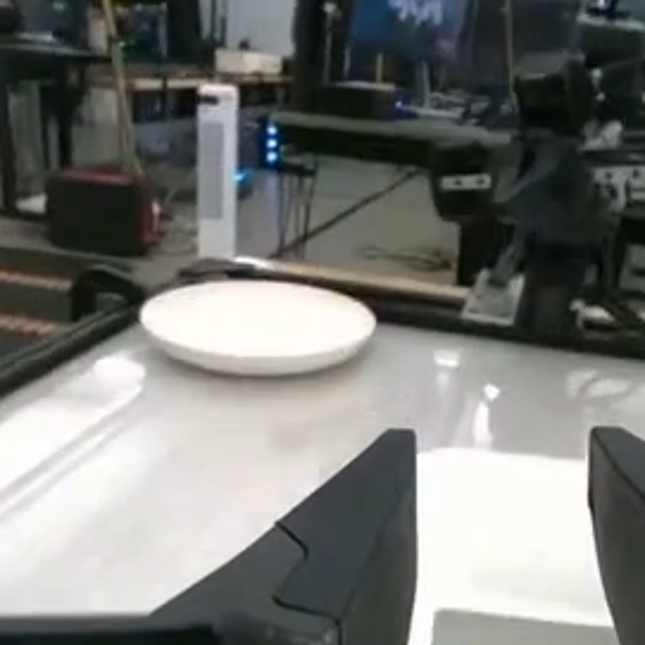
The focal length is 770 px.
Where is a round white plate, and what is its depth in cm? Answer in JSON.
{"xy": [234, 327], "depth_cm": 66.8}
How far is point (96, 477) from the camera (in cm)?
45.6
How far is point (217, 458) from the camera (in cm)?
49.1
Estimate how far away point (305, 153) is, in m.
1.37
